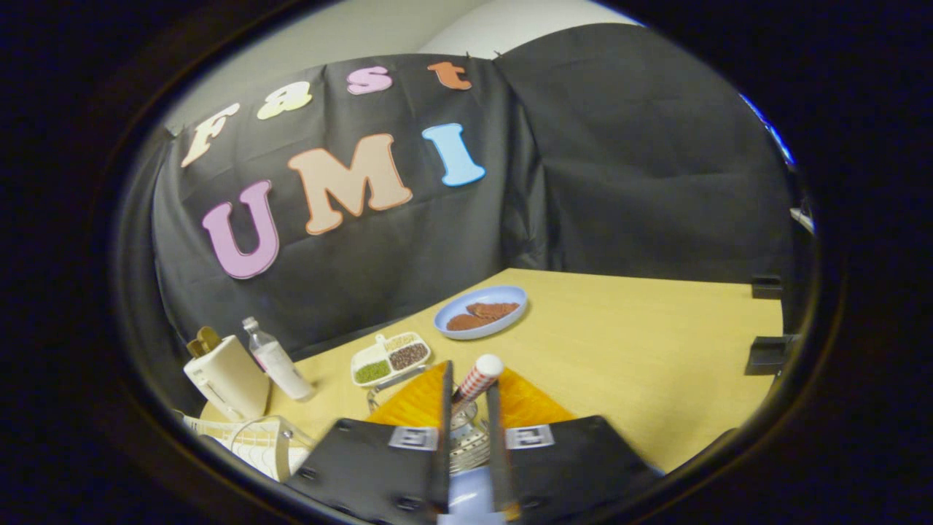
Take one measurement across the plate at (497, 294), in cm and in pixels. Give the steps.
Physical size ≈ 20.1 cm
Opposite edges: (437, 328), (527, 298)
Size in pixels = √((527 − 437)² + (328 − 298)²) = 95 px
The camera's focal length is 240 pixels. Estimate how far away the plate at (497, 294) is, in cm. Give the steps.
Depth = focal length × physical size / size in pixels = 240 × 20.1 / 95 = 50.8 cm
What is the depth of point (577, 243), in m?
1.018
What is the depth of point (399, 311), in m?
0.775
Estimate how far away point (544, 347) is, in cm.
32.9
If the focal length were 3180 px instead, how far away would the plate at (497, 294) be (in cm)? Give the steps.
Depth = focal length × physical size / size in pixels = 3180 × 20.1 / 95 = 672.8 cm
